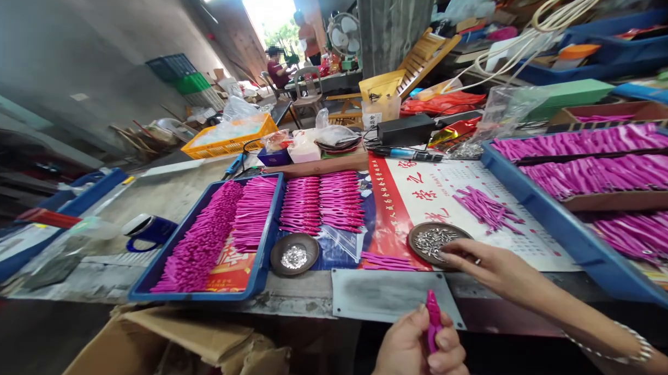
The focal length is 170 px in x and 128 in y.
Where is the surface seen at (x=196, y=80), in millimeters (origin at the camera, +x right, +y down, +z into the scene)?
(-2602, -2704, 2983)

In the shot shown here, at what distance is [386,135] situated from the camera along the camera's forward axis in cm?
60.9

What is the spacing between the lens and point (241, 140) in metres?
0.860

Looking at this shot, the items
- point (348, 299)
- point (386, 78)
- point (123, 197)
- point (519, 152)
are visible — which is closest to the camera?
point (348, 299)

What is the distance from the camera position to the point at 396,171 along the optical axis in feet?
1.841

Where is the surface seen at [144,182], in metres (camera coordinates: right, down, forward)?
(-1.091, -0.041, 0.890)

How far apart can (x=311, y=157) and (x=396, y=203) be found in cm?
29.4

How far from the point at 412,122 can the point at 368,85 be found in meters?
0.288

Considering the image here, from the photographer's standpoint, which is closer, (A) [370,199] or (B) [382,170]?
(A) [370,199]

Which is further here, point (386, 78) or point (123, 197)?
point (123, 197)

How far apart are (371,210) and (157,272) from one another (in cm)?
56.8

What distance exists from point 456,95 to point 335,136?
0.591 metres

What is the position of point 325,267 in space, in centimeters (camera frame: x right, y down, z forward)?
(-2.1, 22.8, 37.6)

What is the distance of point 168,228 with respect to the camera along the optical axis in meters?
0.490

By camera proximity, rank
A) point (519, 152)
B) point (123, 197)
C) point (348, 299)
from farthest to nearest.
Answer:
point (123, 197), point (519, 152), point (348, 299)

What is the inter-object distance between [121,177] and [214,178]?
0.808 metres

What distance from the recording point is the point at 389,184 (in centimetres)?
52.8

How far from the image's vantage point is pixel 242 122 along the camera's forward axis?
3.217 ft

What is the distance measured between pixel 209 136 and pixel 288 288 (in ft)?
3.614

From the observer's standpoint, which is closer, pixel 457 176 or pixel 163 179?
pixel 457 176

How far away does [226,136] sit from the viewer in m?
0.945

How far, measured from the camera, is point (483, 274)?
246 mm

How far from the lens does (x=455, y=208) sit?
0.435 metres
